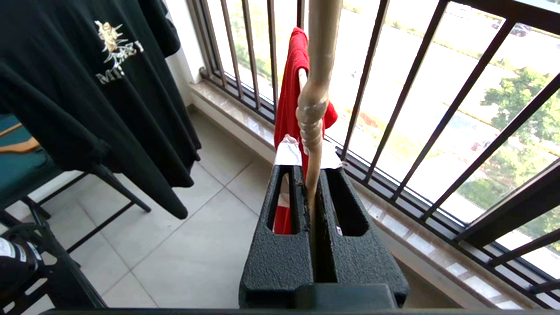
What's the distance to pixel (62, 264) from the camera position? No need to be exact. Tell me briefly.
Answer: Approximately 41 centimetres.
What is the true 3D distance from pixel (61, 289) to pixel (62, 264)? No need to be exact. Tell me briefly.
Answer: Estimated: 4 centimetres.
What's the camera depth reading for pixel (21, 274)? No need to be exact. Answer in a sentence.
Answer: I'd estimate 38 centimetres.
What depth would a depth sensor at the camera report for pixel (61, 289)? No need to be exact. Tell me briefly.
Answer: 39 centimetres or so.
